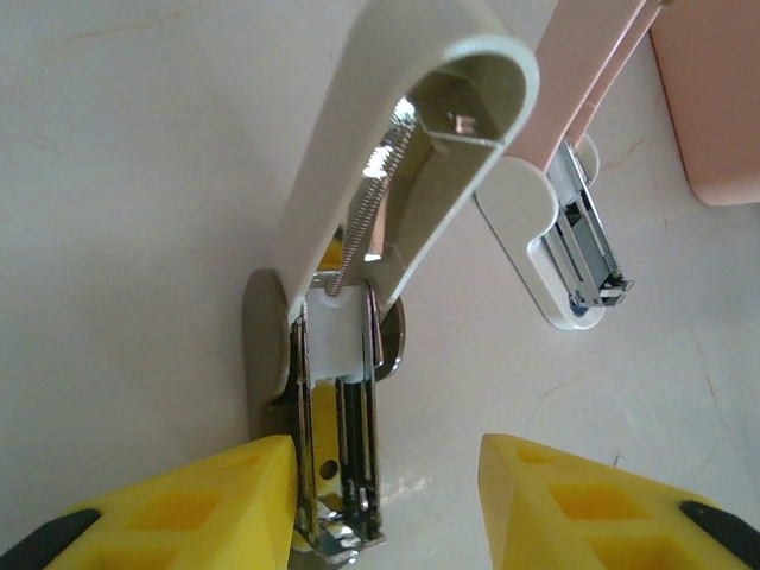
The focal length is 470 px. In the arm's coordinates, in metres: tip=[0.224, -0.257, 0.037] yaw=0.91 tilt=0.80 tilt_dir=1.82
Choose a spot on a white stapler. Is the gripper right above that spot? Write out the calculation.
White stapler: pixel (404, 154)
Where the gripper would land: (376, 454)
Offset right in the picture ~ -0.015 m (as if seen from straight overhead; perspective puts the point's pixel right of the landing spot)
Offset up in the picture ~ 0.049 m
Picture right, in the arm's axes = (cos(yaw), sin(yaw)) = (cos(0.91), sin(0.91)) = (0.614, 0.790)
Picture up, in the arm's axes = (-sin(yaw), cos(yaw)) = (-0.790, 0.614)
Move = offset right * picture right + offset up * picture up = -0.015 * (0.614, 0.790) + 0.049 * (-0.790, 0.614) = (-0.048, 0.018) m
Goal = tip + move = (0.224, -0.257) + (-0.048, 0.018) = (0.176, -0.239) m
Length of the move = sqrt((-0.048)**2 + 0.018**2) = 0.051 m
Lined up (within 0.02 m)? 0.051 >= 0.02, so no
